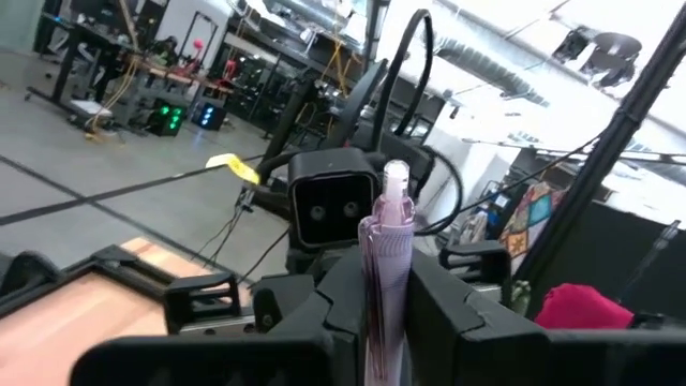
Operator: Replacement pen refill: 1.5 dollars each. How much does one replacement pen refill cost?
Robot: One refill costs 1.5 dollars.
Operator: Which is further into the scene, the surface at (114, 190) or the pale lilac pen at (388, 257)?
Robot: The surface at (114, 190)
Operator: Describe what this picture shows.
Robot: A black robotic gripper holds a pale lilac pen in a tilted view of a workshop or lab, with a wooden surface, cables, equipment and ceiling ducts around it.
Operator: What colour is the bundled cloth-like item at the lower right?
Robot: It is bright pinkish red.
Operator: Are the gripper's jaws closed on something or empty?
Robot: The jaws are closed on an object, holding it between them.
